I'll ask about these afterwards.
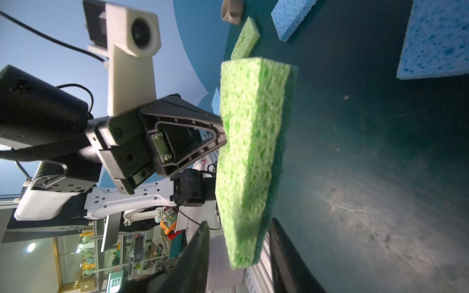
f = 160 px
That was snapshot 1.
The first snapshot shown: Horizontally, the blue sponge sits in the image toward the right.
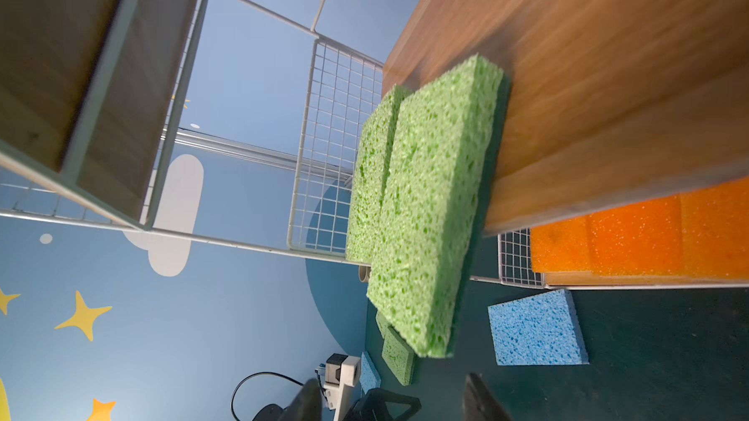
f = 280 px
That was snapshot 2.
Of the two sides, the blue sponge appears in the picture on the right.
